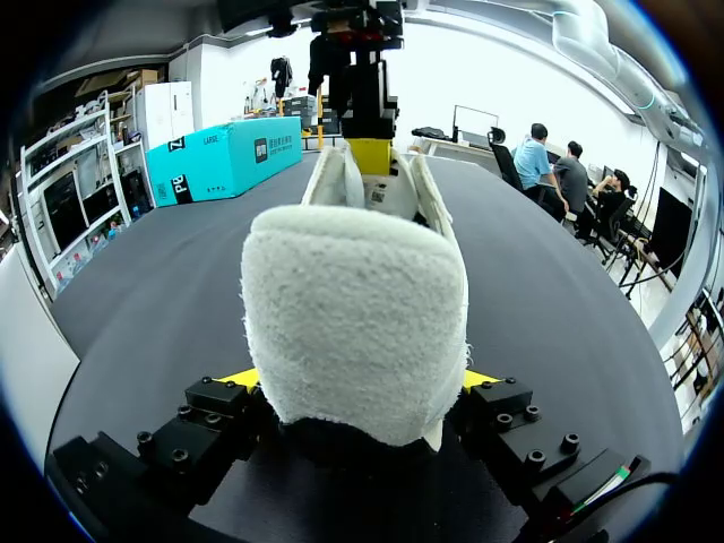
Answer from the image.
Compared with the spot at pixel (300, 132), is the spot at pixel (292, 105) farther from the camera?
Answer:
yes
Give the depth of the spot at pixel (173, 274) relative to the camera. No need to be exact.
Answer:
0.21 meters
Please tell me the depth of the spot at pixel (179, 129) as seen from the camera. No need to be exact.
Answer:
2.04 meters
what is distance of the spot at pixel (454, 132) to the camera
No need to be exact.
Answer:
2.29 meters
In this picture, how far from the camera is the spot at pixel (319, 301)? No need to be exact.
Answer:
0.05 meters
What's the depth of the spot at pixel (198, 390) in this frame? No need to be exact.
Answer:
0.06 meters
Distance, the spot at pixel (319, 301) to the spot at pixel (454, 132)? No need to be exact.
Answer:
3.03 meters
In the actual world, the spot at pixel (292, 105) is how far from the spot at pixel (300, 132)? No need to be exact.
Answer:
2.30 meters
